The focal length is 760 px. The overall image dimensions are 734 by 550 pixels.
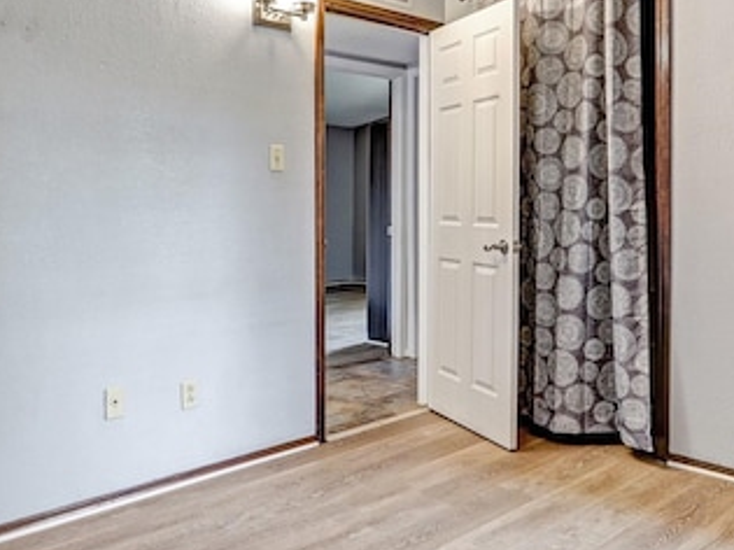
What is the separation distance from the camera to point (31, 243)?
2.64 meters

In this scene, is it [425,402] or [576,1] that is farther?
[425,402]

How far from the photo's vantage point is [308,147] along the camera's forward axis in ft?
11.1

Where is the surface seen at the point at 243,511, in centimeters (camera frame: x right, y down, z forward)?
(-44, 84, 284)

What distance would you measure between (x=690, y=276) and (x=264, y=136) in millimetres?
1915

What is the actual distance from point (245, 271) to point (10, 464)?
1.10 metres

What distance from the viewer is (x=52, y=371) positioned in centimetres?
273

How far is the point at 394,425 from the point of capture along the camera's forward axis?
3839mm

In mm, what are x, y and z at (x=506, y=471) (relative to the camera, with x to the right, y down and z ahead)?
(585, 809, 3206)

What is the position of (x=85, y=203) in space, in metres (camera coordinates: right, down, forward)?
(-1.00, -0.26, 2.74)

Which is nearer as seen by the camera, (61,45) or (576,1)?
(61,45)

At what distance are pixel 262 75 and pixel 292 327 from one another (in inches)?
43.3

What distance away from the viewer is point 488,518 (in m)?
2.76

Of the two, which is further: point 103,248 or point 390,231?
point 390,231

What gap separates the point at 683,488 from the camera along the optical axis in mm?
3039

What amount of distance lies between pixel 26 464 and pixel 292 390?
111cm

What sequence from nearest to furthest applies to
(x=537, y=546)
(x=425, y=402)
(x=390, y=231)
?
(x=537, y=546), (x=425, y=402), (x=390, y=231)

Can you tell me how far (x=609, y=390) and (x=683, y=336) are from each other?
0.44m

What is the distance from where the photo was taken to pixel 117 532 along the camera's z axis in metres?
2.69

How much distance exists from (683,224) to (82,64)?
248 cm

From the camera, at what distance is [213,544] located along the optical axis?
2.59 meters

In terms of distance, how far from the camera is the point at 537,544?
256 centimetres

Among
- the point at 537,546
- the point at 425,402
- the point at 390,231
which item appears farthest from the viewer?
the point at 390,231
